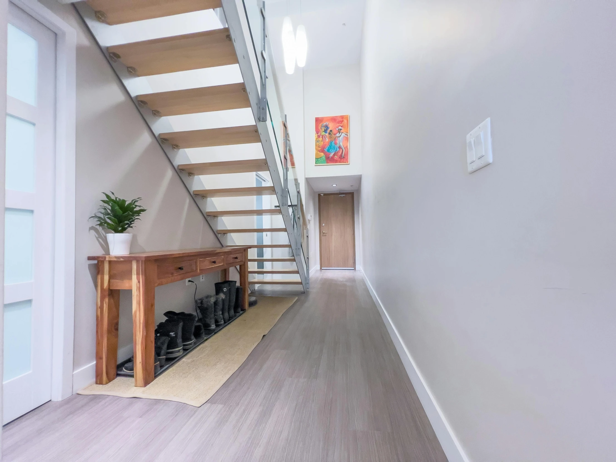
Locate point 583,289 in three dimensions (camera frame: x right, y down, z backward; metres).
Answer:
(0.47, 0.10, -0.45)

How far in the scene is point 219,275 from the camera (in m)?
3.18

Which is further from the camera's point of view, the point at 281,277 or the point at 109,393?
the point at 281,277

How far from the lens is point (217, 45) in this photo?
162 centimetres

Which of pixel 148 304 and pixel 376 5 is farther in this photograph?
pixel 376 5

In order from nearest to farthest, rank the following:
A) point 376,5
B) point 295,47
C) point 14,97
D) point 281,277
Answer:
point 14,97 < point 376,5 < point 295,47 < point 281,277

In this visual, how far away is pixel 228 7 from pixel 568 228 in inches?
74.5

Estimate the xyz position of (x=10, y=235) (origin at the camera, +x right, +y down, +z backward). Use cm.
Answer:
(-140, 2, -124)

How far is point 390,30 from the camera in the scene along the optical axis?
2086 millimetres

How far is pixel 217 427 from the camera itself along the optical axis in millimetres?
1149

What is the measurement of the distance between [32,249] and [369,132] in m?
3.64

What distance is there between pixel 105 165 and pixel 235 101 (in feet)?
3.15

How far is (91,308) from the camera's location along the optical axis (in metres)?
1.50

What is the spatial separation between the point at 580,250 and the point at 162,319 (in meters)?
2.51

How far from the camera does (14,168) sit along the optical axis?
1.25m

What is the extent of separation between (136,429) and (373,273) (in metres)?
3.01

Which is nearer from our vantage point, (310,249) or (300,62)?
(300,62)

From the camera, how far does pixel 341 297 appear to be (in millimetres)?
3680

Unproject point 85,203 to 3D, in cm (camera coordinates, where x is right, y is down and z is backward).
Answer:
(-126, -16, -149)

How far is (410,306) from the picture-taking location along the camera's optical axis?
1.58m

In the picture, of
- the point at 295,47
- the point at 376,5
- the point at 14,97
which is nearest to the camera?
the point at 14,97

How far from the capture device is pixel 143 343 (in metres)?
1.49

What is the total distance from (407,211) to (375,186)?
5.19ft
